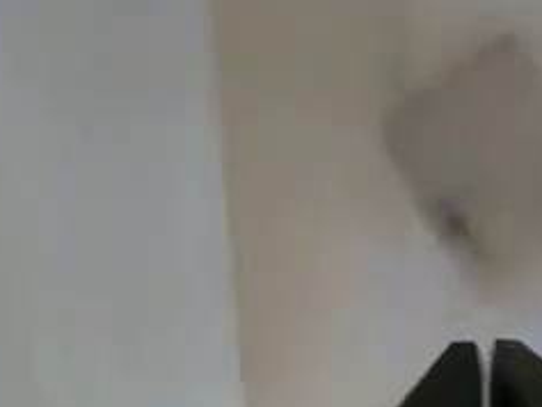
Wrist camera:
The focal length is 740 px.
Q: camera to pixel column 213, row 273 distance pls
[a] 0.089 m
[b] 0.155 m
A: b
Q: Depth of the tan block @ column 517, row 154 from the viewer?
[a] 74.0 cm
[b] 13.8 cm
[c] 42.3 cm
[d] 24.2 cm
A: b
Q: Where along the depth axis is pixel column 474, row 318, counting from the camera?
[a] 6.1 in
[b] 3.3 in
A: a
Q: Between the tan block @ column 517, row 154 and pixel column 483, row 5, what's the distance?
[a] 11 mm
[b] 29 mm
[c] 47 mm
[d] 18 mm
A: b
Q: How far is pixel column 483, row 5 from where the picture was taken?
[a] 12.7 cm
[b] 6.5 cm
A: a
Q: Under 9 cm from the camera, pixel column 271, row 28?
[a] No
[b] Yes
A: a
